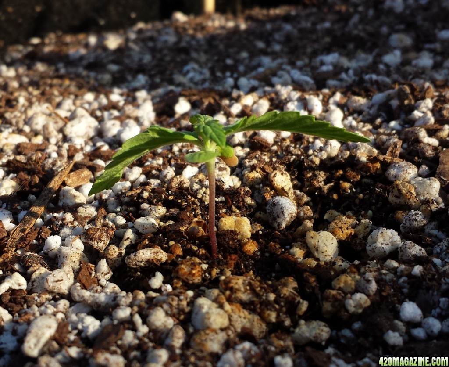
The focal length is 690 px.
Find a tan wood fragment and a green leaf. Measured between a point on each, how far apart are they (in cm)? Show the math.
Tan wood fragment: at (78, 178), depth ≈ 15.9 cm
Green leaf: at (293, 125), depth ≈ 12.3 cm
Offset across the image ≈ 4.6 cm
Depth offset = 15.9 - 12.3 = 3.6 cm
Distance = sqrt(offset across the image^2 + depth offset^2) = sqrt(4.6^2 + 3.6^2) = 5.8 cm
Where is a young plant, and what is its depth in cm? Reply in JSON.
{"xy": [214, 147], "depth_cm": 12.7}
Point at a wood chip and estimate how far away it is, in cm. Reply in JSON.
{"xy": [109, 336], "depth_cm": 11.8}
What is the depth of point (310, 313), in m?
0.126
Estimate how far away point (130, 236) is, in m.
0.141
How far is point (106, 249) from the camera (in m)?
0.139
